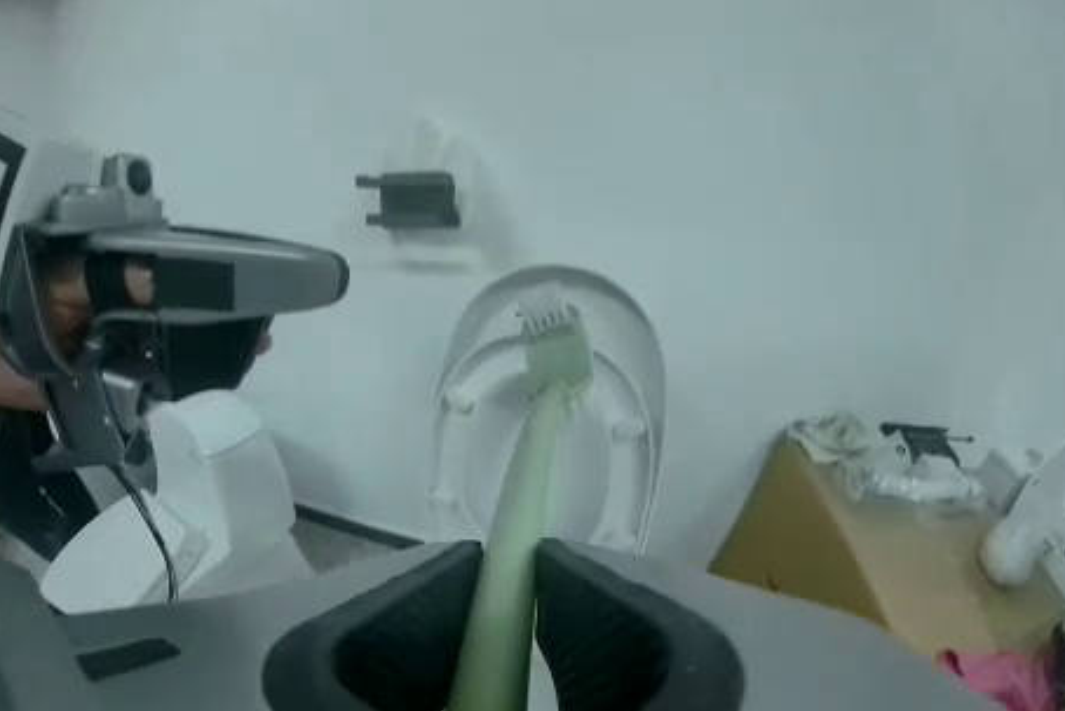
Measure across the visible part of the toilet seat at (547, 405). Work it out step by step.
Physical size: about 36.0 cm
Opposite edges: (436, 398), (663, 413)
Size in the image = sqrt((663 - 436)^2 + (413 - 398)^2) = 227 px
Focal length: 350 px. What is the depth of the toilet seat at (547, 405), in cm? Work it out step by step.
Distance from the camera = focal length * physical size / size in the image = 350 * 36.0 / 227 = 55.5 cm
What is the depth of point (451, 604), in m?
0.087
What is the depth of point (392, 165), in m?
0.660
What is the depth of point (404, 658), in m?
0.067
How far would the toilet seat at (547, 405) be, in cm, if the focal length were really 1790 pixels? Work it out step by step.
Distance from the camera = focal length * physical size / size in the image = 1790 * 36.0 / 227 = 283.9 cm
